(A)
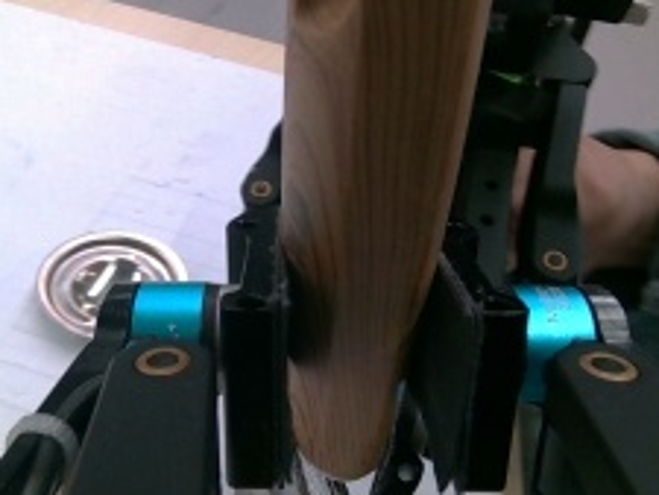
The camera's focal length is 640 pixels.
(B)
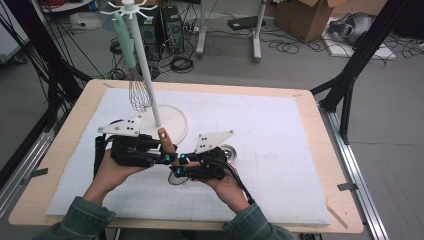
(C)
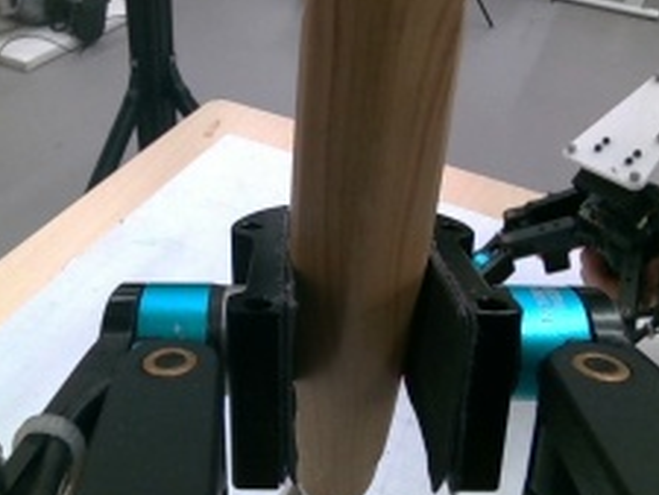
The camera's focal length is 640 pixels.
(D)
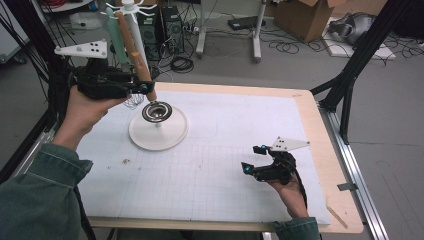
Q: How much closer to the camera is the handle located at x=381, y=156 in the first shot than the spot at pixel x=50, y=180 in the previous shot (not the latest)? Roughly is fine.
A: 1587 mm.
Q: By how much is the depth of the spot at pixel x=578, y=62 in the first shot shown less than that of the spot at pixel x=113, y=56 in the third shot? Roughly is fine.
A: 2105 mm.
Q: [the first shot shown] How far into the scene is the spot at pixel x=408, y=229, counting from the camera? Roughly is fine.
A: 79 mm.
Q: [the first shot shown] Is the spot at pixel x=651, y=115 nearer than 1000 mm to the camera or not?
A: Nope.
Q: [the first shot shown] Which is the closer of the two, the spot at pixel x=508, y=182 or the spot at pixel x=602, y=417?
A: The spot at pixel x=602, y=417.
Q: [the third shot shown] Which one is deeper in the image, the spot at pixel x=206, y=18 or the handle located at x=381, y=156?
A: The spot at pixel x=206, y=18.
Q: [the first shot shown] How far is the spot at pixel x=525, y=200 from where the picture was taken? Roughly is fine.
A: 163 mm.
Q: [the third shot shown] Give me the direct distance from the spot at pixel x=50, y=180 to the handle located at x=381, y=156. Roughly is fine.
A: 1764 mm.
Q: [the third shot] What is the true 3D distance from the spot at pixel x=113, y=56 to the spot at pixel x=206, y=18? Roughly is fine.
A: 549 mm.
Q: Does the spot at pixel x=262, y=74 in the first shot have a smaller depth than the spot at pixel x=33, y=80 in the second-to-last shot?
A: Yep.
